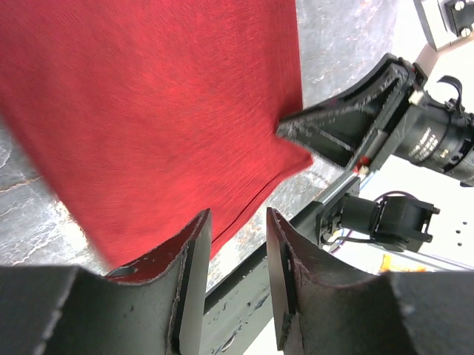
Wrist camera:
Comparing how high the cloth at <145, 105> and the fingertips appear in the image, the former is higher.
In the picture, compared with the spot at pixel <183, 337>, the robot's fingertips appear higher.
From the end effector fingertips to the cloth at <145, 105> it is 9 cm.
